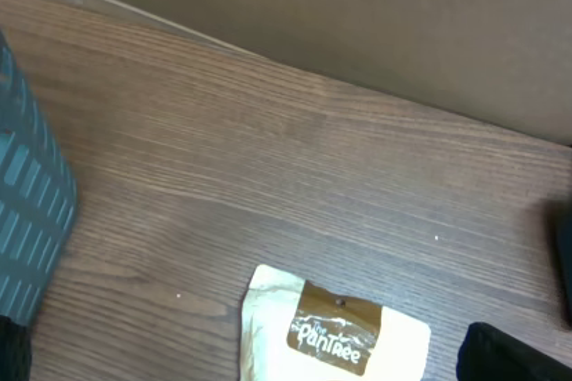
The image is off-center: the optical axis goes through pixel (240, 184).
The camera defines the axes x right, y down, z forward. What's the position of the printed label relative to it in millimeters?

[80, 110, 364]

